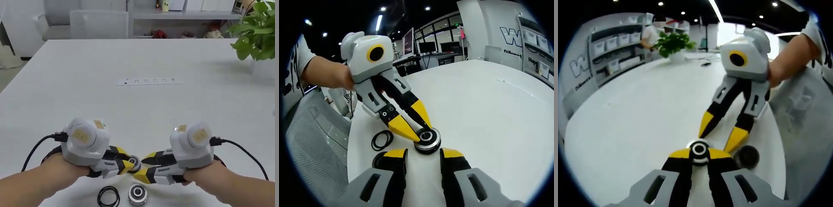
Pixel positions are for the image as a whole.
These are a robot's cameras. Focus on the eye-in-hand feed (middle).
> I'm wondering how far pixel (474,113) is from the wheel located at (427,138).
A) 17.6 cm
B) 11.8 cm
B) 11.8 cm
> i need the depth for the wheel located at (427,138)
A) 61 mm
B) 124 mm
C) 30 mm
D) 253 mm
B) 124 mm
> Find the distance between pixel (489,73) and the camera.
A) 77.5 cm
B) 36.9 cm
B) 36.9 cm
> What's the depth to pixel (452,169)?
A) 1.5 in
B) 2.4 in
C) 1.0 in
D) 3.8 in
B) 2.4 in
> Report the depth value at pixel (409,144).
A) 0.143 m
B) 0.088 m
A) 0.143 m
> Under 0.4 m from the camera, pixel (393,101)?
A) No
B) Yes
B) Yes
